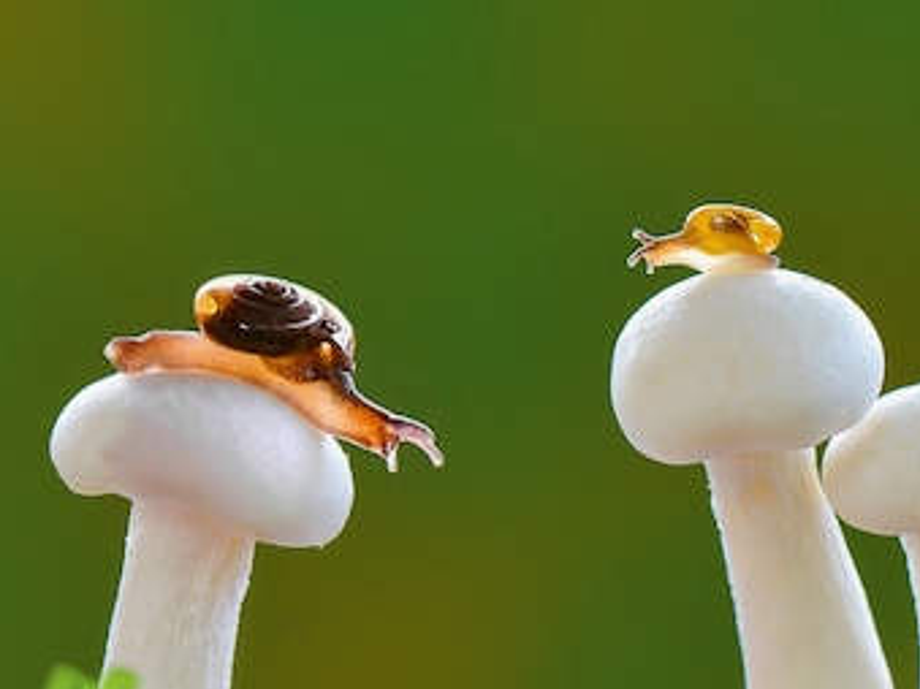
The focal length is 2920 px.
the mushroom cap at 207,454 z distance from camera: 17 centimeters
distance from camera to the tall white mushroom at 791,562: 18 centimeters
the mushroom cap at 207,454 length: 2 centimeters
